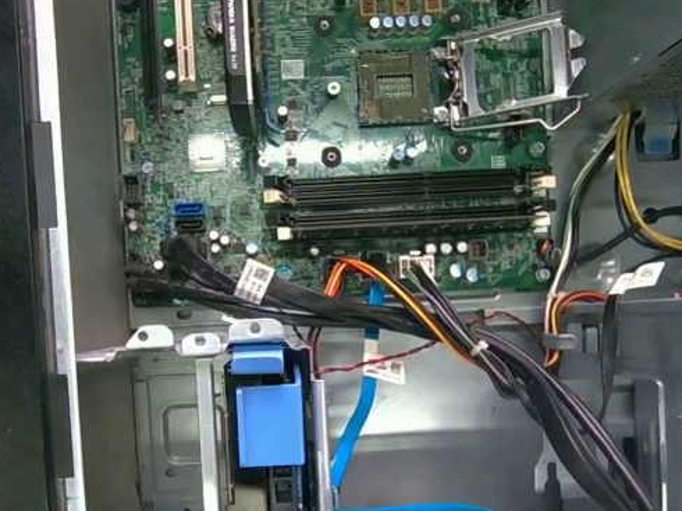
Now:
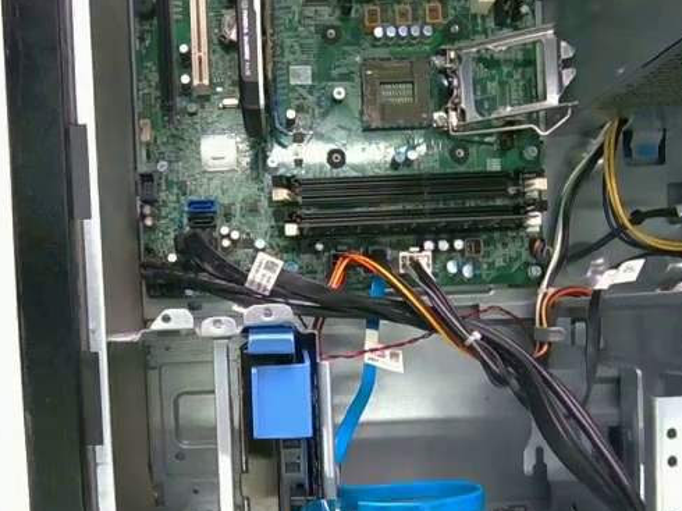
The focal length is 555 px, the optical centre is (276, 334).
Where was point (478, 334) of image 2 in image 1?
[484, 344]
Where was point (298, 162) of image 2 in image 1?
[291, 161]
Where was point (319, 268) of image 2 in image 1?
[315, 273]
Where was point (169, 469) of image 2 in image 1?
[158, 487]
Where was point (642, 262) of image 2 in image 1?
[661, 265]
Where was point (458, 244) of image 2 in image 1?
[462, 246]
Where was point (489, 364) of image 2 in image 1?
[497, 375]
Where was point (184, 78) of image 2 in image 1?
[169, 74]
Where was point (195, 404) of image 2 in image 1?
[185, 418]
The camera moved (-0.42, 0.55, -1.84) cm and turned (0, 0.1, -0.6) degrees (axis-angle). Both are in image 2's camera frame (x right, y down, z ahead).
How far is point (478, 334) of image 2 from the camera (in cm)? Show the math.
Same point in image 1: (484, 344)
Lens distortion: small
Without the rotation = (484, 344) rotated by (0, -0.1, 0.6) degrees = (483, 346)
Disparity in y = 346 - 334 = 12 px
Pixels from centre = 346 - 334 = 12 px
Depth = (focal length * move down - pixels from centre * move ahead) / disparity = (555 * 0.55 - 12 * (-1.84)) / 12 = (305.25 - (-22.08)) / 12 = 327.33 / 12 = 27.3 cm
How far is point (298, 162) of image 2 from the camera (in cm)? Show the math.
Same point in image 1: (291, 161)
Lens distortion: small
Without the rotation = (291, 161) rotated by (0, -0.1, 0.6) degrees = (292, 161)
Disparity in x = 292 - 298 = -6 px, too small to triangulate
Depth by eye: about 33.1 cm
